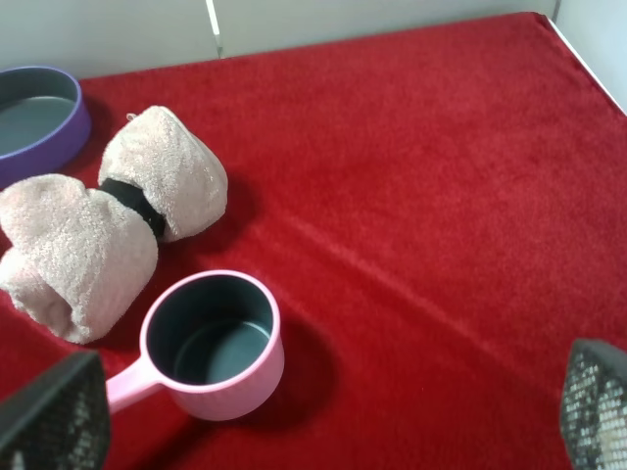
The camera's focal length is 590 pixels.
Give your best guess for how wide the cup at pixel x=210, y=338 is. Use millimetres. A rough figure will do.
86
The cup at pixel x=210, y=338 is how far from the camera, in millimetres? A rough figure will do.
420
